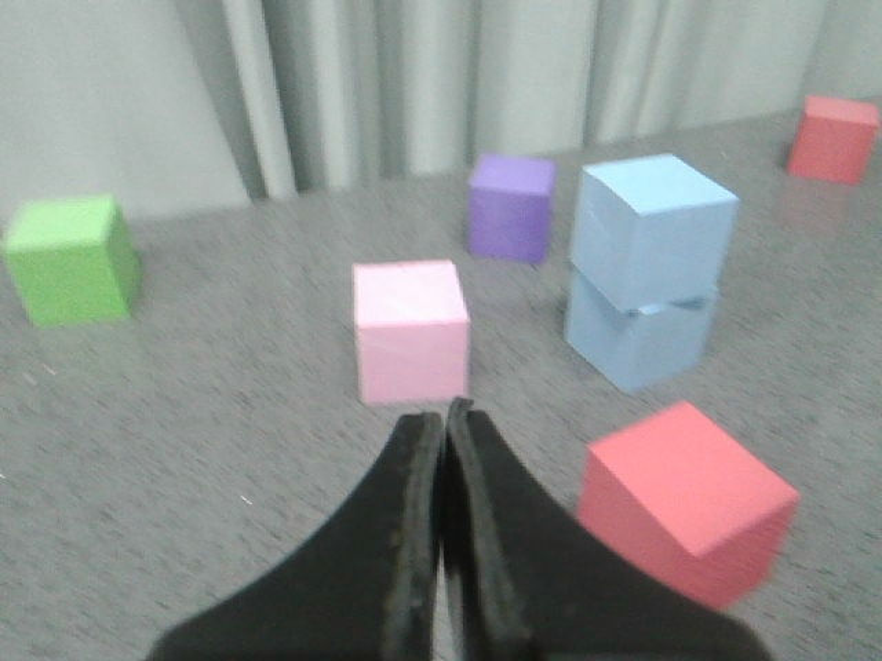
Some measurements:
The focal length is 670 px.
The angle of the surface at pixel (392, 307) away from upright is 90°.
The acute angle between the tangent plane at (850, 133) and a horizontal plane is 88°.
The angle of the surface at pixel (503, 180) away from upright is 88°.
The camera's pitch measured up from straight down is 52°.
